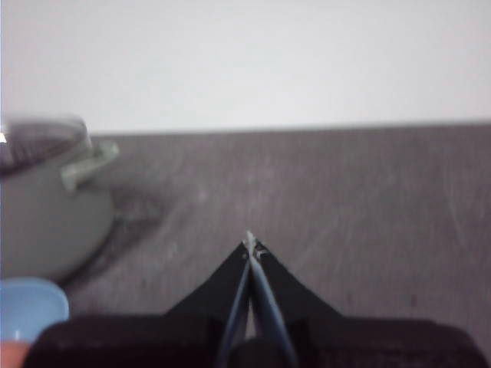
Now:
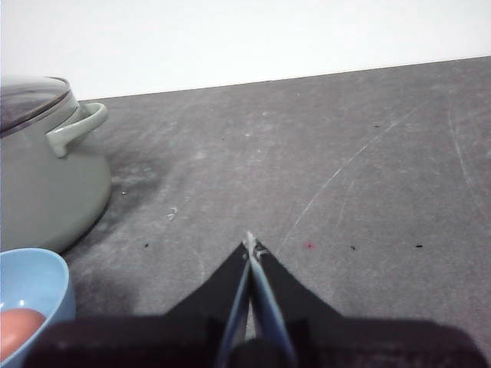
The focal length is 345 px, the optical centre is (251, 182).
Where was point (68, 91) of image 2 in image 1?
[84, 131]
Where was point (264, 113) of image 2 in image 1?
[267, 160]
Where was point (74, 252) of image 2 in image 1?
[72, 287]
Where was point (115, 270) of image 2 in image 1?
[111, 306]
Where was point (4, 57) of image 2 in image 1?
[21, 88]
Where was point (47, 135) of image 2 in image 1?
[61, 173]
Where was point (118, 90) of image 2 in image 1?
[127, 127]
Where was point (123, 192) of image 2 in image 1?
[125, 228]
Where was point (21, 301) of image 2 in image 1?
[17, 332]
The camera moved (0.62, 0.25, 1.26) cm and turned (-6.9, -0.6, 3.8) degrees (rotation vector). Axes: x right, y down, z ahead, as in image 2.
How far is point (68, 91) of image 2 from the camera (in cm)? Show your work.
Match in image 1: (84, 131)
Lens distortion: small
Without the rotation = (84, 131) rotated by (6.9, 0.6, -3.8) degrees = (80, 99)
Shift in x = 80 - 68 = 12 px
Pixels from centre = 80 - 251 = -171 px
Depth = (focal length × move right - pixels from centre × move ahead) / shift = (345 × 0.62 - (-171) × 1.26) / 12 = (213.9 - (-215.46)) / 12 = 429.36 / 12 = 35.8 cm
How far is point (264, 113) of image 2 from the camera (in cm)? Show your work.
Match in image 1: (267, 160)
Lens distortion: small
Without the rotation = (267, 160) rotated by (6.9, 0.6, -3.8) degrees = (268, 117)
Shift in x = 268 - 264 = 4 px, too small to triangulate
Depth by eye ≈ 59.2 cm
